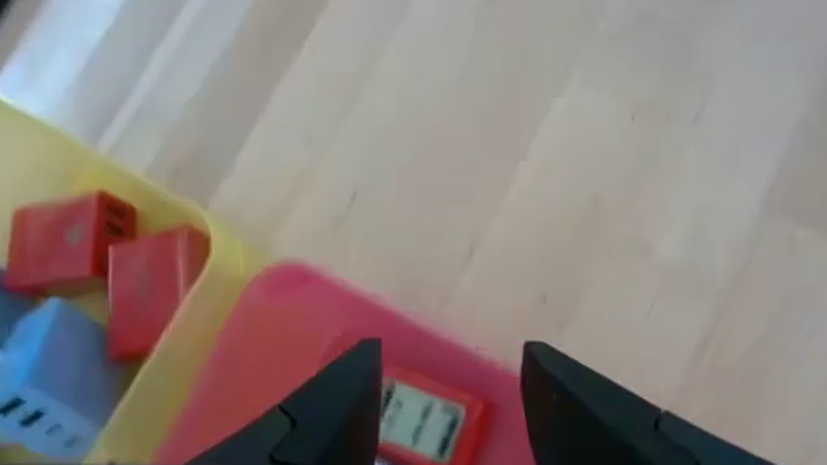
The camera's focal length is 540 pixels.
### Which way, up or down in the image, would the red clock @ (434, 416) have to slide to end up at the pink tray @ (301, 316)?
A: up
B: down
A

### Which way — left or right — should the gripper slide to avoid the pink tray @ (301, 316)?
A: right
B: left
A

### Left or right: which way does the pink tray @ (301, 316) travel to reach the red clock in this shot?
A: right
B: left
A

